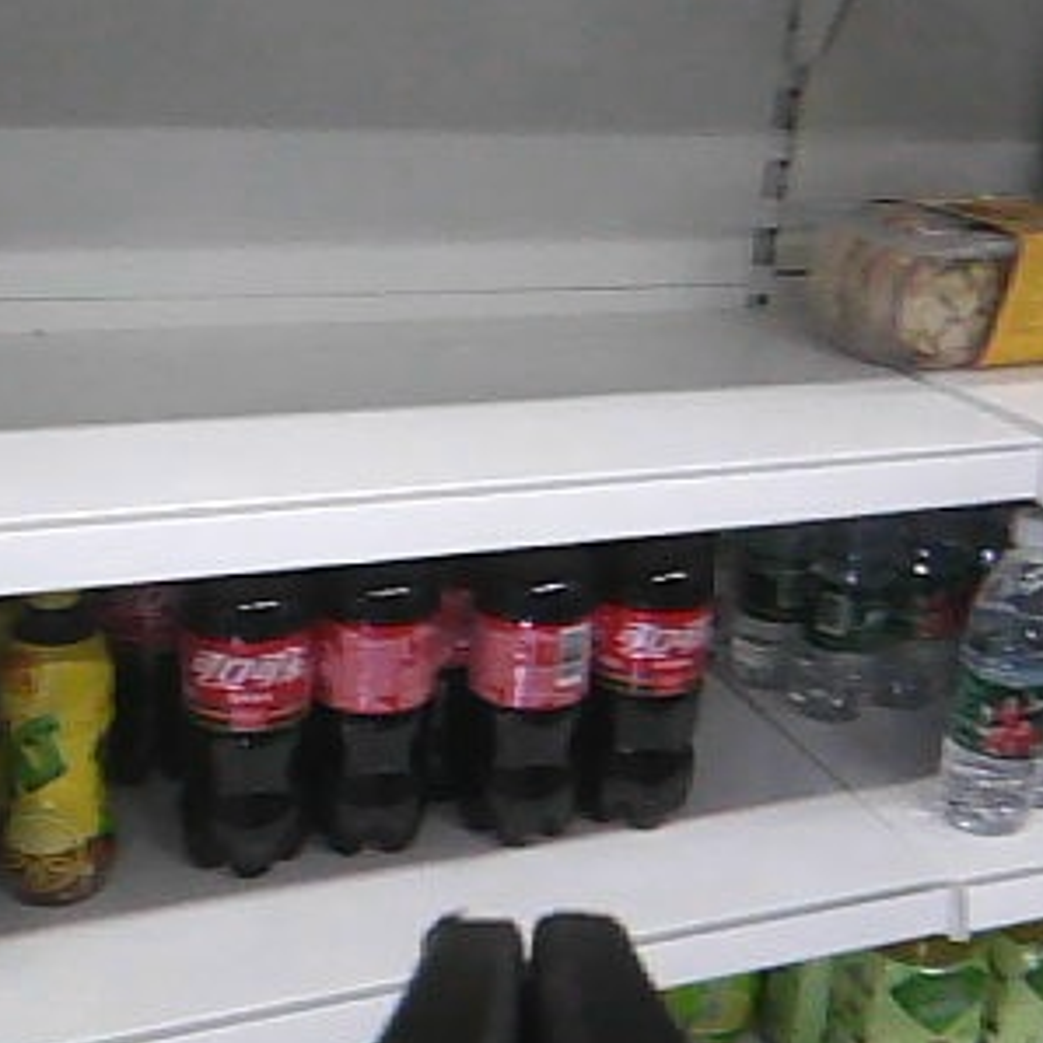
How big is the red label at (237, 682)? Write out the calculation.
True size ≈ 7.2 cm
Endpoints: (183, 682), (309, 682)
Size in pixels = 309 − 183 = 126 px
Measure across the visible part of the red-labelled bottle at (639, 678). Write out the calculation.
True size ≈ 7.0 cm
Endpoints: (594, 674), (702, 685)
Size in pixels = √((702 − 594)² + (685 − 674)²) = 109 px
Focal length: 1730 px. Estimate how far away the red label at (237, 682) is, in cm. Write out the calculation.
Depth = focal length × true size / size in pixels = 1730 × 7.2 / 126 = 98.9 cm
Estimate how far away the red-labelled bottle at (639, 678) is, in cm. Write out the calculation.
Depth = focal length × true size / size in pixels = 1730 × 7.0 / 109 = 111.1 cm
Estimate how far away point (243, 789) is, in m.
1.031
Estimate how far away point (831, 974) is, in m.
1.253
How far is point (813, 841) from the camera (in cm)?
115.3
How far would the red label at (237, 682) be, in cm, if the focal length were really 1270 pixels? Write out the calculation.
Depth = focal length × true size / size in pixels = 1270 × 7.2 / 126 = 72.6 cm
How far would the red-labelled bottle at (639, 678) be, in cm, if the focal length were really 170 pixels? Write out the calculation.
Depth = focal length × true size / size in pixels = 170 × 7.0 / 109 = 10.9 cm
